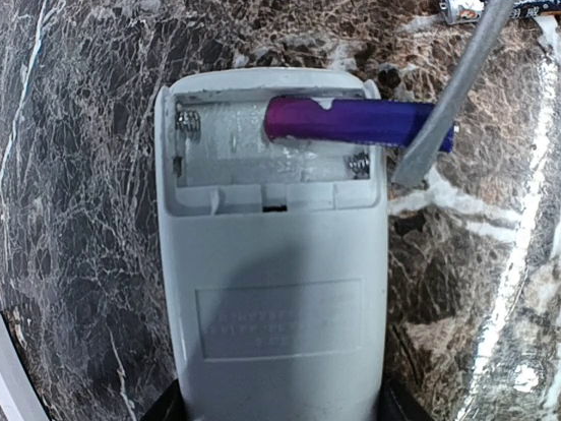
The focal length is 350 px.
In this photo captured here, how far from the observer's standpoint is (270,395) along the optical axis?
78 mm

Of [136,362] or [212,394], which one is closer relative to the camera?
[212,394]

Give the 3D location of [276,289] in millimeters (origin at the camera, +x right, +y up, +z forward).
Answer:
(-1, -17, 76)

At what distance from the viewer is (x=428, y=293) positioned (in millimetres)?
88

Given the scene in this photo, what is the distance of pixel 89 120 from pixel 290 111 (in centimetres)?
9.5

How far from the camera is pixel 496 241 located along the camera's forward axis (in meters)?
0.081

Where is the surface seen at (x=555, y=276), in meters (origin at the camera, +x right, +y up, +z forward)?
(0.077, -0.018, 0.075)

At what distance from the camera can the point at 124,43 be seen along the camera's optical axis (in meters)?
0.117

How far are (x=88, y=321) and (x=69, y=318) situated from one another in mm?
16

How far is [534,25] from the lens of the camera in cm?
7.1

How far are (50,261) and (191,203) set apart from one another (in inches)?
4.58

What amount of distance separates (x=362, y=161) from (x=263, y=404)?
0.064 metres

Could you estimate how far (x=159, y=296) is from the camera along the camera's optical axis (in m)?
0.119

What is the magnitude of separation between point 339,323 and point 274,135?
0.151ft

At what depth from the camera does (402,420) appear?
7.1 centimetres

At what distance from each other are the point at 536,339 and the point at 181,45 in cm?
14.7

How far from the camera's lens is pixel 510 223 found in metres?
0.079

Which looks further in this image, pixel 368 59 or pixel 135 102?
pixel 135 102

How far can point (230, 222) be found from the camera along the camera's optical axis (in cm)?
7.6

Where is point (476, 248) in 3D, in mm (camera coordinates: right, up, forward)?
(52, -10, 83)
